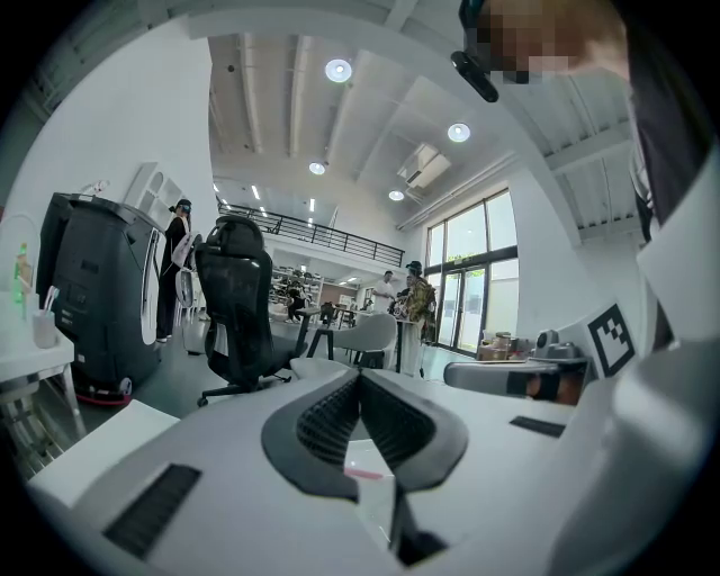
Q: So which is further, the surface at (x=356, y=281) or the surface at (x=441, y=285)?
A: the surface at (x=356, y=281)
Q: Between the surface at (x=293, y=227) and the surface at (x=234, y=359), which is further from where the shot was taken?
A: the surface at (x=293, y=227)
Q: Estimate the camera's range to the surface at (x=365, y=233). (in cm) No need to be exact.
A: 638 cm
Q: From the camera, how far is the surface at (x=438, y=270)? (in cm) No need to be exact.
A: 542 cm
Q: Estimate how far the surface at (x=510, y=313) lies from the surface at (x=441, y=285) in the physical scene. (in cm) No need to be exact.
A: 235 cm
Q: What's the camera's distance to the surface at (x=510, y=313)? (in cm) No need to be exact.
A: 300 cm
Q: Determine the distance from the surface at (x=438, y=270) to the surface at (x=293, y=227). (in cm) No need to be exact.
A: 535 cm
